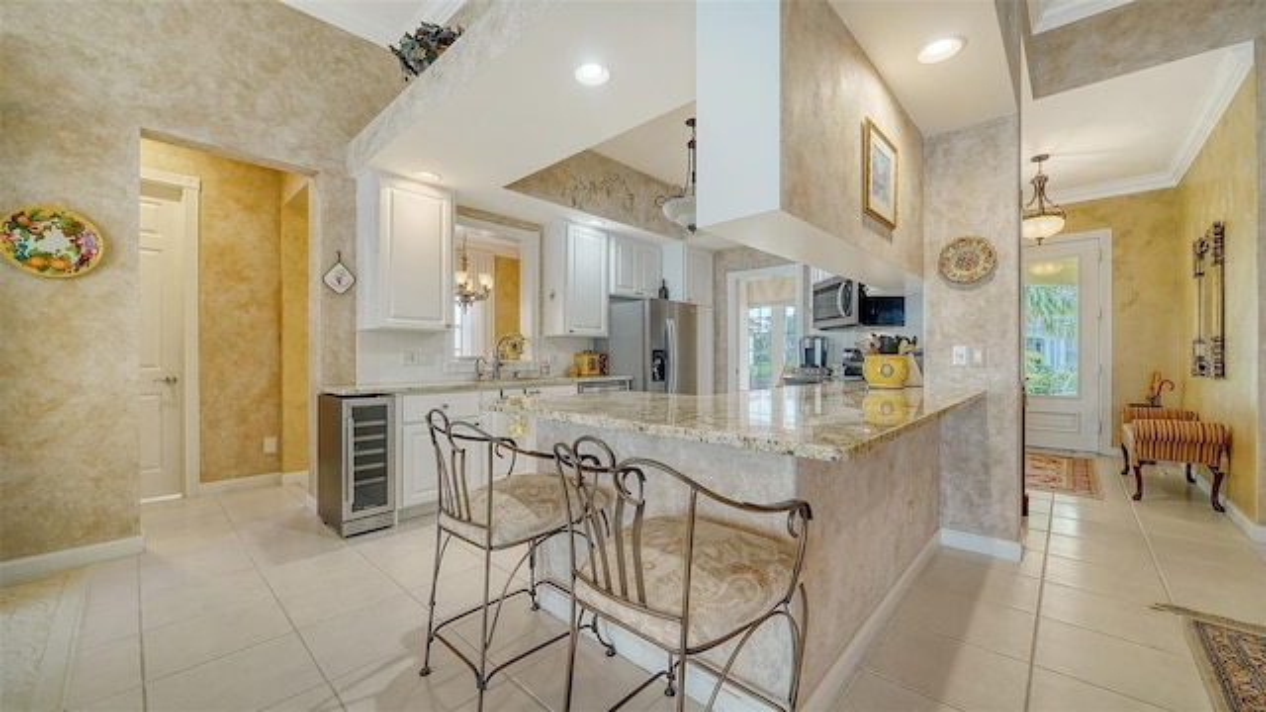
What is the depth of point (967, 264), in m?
2.777
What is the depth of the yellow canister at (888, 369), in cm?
256.4
